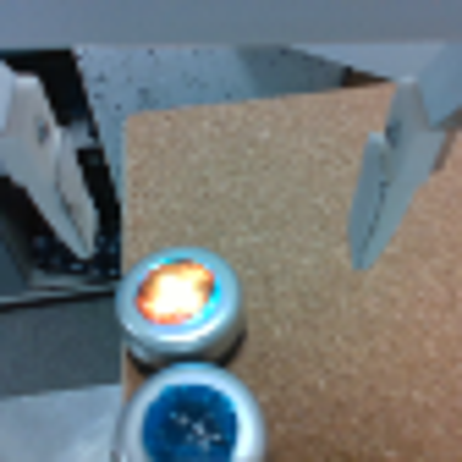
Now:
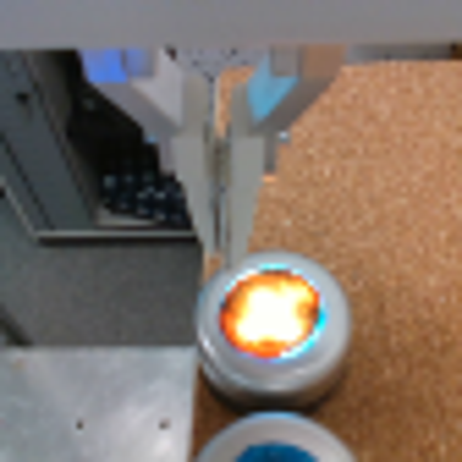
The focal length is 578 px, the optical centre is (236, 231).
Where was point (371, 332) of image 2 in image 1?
[261, 304]
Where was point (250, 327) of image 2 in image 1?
[160, 304]
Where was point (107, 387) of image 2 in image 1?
[53, 429]
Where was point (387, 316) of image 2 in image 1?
[273, 290]
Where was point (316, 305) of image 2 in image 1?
[211, 282]
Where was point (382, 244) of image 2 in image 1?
[267, 238]
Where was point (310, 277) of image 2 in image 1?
[206, 262]
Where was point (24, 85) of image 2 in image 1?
out of view
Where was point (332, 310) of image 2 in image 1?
[224, 284]
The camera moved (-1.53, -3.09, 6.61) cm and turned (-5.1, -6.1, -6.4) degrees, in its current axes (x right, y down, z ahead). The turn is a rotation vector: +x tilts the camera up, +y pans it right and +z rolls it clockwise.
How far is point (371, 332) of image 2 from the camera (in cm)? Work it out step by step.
Match in image 1: (261, 304)
Lens distortion: small
Corrected for the turn = (261, 304) rotated by (5.1, 6.1, 6.4) degrees = (317, 258)
Shift in y = 258 − 332 = -74 px
Pixels from centre = 258 − 231 = 27 px
Depth = (focal length × move down − pixels from centre × move ahead) ÷ shift = (578 × (-3.09) − 27 × 6.61) ÷ (-74) = (-1786.02 − 178.47) ÷ (-74) = -1964.49 ÷ (-74) = 26.5 cm
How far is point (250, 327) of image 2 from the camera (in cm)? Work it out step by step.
Match in image 1: (160, 304)
Lens distortion: small
Corrected for the turn = (160, 304) rotated by (5.1, 6.1, 6.4) degrees = (218, 246)
Shift in y = 246 − 327 = -81 px
Pixels from centre = 246 − 231 = 15 px
Depth = (focal length × move down − pixels from centre × move ahead) ÷ shift = (578 × (-3.09) − 15 × 6.61) ÷ (-81) = (-1786.02 − 99.15) ÷ (-81) = -1885.17 ÷ (-81) = 23.3 cm
